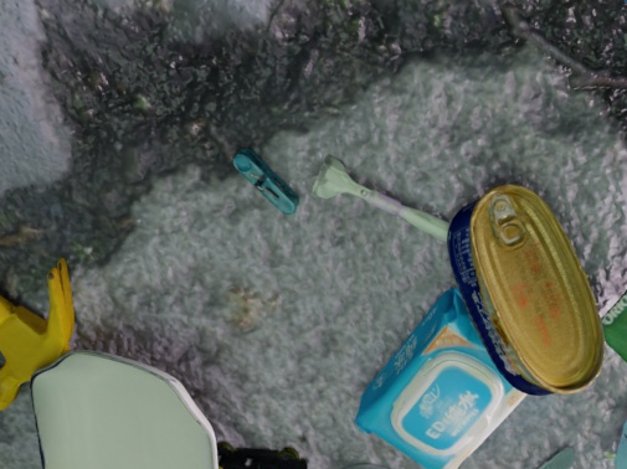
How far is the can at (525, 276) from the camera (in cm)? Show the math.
Edge pixels: (483, 193), (575, 391)
Real span: about 15.0 cm
Span in pixels = sqrt((575 - 483)^2 + (391 - 193)^2) = 218 px
Focal length: about 1140 px
Depth = focal length * real span / span in pixels = 1140 * 15.0 / 218 = 78.4 cm
